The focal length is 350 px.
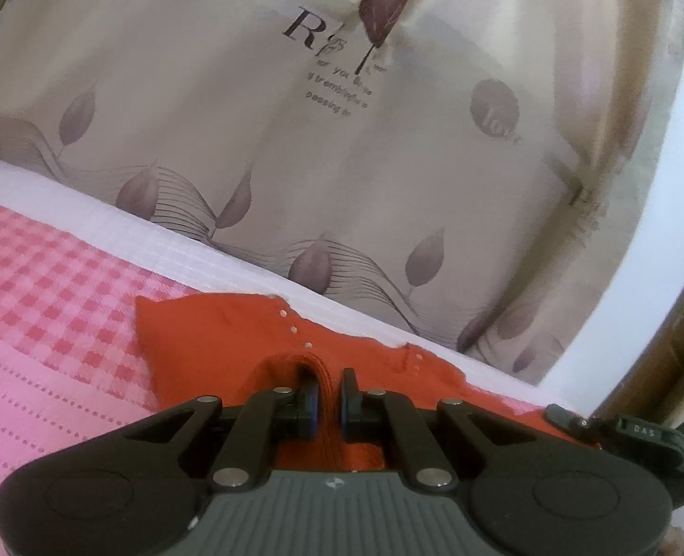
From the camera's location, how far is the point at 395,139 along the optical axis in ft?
1.284

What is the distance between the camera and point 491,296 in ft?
1.683

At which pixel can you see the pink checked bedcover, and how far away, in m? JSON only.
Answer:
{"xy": [36, 282], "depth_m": 0.209}

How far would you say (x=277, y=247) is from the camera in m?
0.428

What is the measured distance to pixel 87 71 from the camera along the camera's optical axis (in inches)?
11.22

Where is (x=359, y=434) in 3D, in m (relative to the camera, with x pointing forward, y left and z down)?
(0.097, -0.005, 0.046)

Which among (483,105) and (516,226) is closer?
(483,105)

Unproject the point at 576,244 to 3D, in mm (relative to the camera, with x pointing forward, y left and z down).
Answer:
(423, -340, -53)

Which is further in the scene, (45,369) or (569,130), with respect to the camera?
(569,130)

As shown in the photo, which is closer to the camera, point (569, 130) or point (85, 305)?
point (85, 305)

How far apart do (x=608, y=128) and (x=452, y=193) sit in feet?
0.976

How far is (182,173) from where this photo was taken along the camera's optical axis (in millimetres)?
377

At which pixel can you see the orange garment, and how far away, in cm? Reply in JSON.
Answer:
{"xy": [227, 337], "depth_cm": 27.5}

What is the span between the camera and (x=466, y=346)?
1.789ft

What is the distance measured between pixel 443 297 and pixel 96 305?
0.443 meters

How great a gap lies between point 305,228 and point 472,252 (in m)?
0.238

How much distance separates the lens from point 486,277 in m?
0.497

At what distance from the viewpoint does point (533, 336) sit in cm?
54.9

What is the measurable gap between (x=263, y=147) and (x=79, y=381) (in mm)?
301
